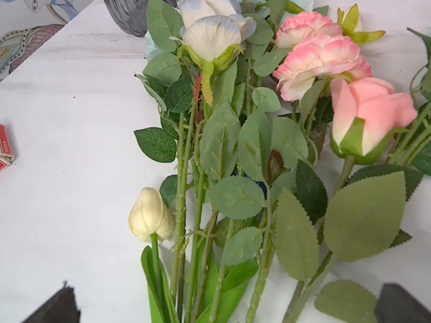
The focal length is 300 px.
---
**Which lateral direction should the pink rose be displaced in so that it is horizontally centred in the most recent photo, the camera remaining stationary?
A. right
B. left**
B

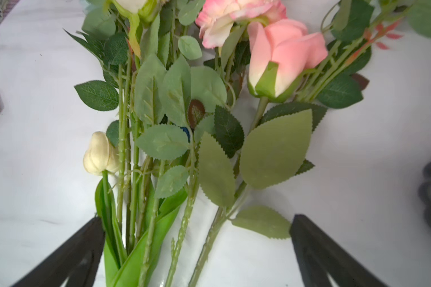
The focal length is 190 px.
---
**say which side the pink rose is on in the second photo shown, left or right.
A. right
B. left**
A

